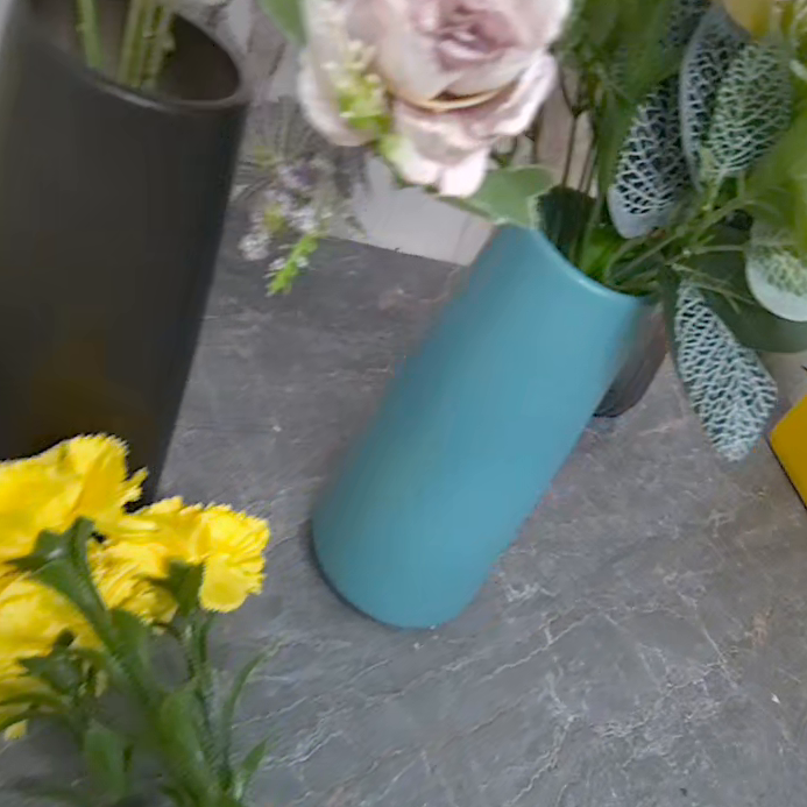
<question>Any idea how wide the teal vase is? Roughly is fine.</question>
<answer>Approx. 8 cm.</answer>
<question>The teal vase — depth? Roughly is fine.</question>
<answer>Approx. 34 cm.</answer>
